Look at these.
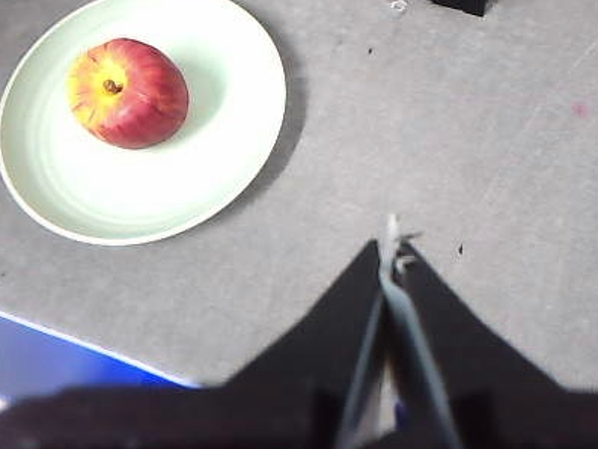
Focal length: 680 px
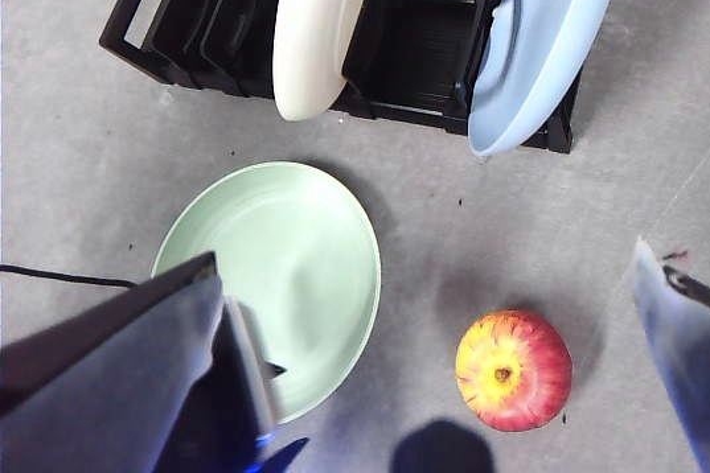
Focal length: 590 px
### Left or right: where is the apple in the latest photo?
right

